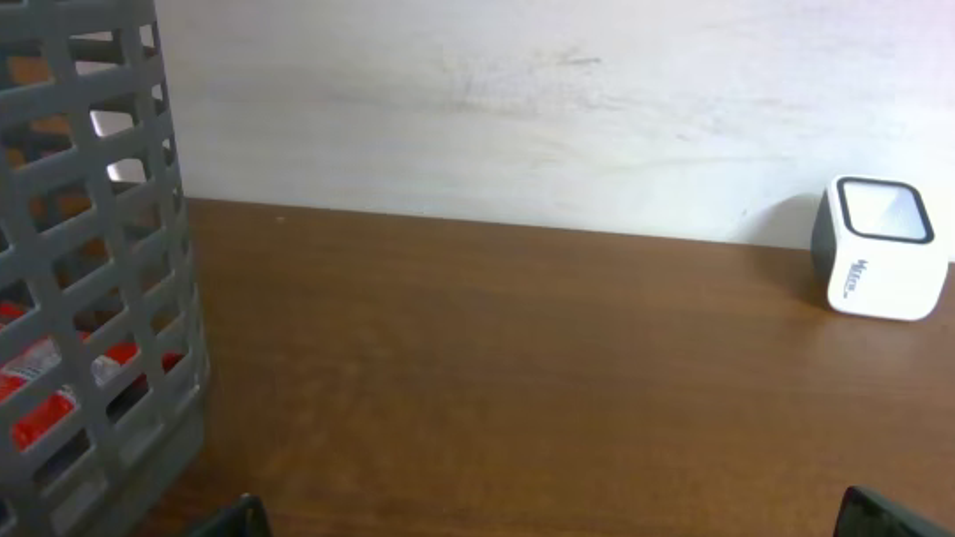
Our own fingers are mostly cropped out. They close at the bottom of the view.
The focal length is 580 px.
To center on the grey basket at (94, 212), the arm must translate left.
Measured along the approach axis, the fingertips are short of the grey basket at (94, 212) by 5.0 in.
